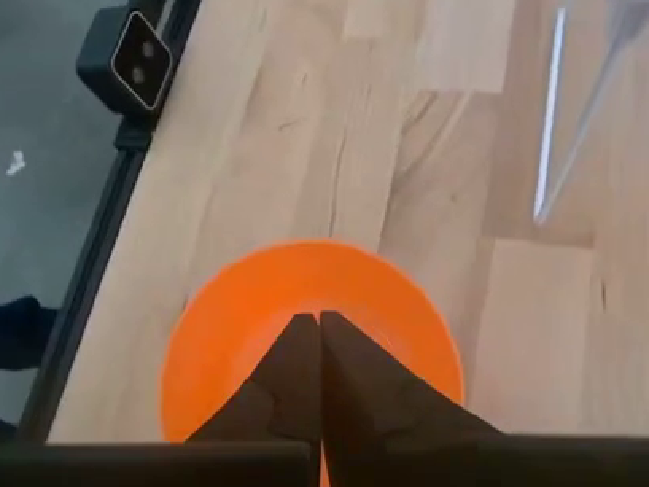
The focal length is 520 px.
Does this frame include the orange mini bowl?
Answer:
yes
For this image, determine the depth of pixel <202, 182>.
Answer:
29.5 cm
Camera distance of pixel <107, 96>?
Answer:
28.9 cm
